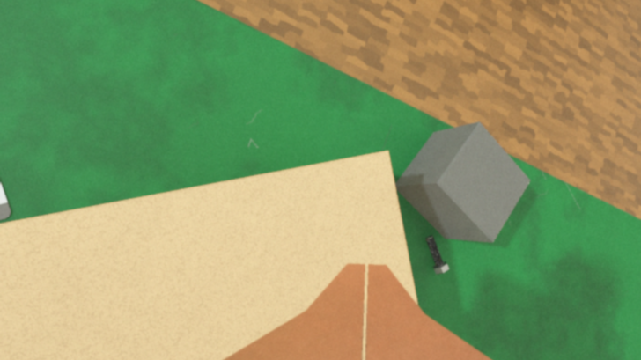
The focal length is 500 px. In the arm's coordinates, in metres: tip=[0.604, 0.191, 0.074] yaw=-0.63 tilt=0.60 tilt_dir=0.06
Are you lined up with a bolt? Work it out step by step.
Bolt: pixel (436, 256)
Going straight down, the gripper lands at: (276, 260)
Gap right in the picture ≈ 0.132 m
Gap up in the picture ≈ -0.006 m
Picture right, in the arm's axes = (cos(yaw), sin(yaw)) = (cos(-0.63), sin(-0.63)) = (0.808, -0.589)
Picture up, in the arm's axes = (-sin(yaw), cos(yaw)) = (0.589, 0.808)
Move = gap right × picture right + gap up × picture up = 0.132 × (0.808, -0.589) + (-0.006) × (0.589, 0.808) = (0.103, -0.083) m
New position = tip + move = (0.604, 0.191) + (0.103, -0.083) = (0.707, 0.108) m
Distance to move = √(0.103² + (-0.083)²) = 0.132 m
Lined up (within 0.02 m)? 0.132 ≥ 0.02, so no
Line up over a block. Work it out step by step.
Block: pixel (463, 183)
Going straight down, the gripper lands at: (276, 260)
Gap right in the picture ≈ 0.119 m
Gap up in the picture ≈ 0.040 m
Picture right, in the arm's axes = (cos(yaw), sin(yaw)) = (cos(-0.63), sin(-0.63)) = (0.808, -0.589)
Picture up, in the arm's axes = (-sin(yaw), cos(yaw)) = (0.589, 0.808)
Move = gap right × picture right + gap up × picture up = 0.119 × (0.808, -0.589) + 0.040 × (0.589, 0.808) = (0.120, -0.038) m
New position = tip + move = (0.604, 0.191) + (0.120, -0.038) = (0.724, 0.153) m
Distance to move = √(0.120² + (-0.038)²) = 0.126 m
Lined up to begin with (within 0.02 m)? 0.126 ≥ 0.02, so no
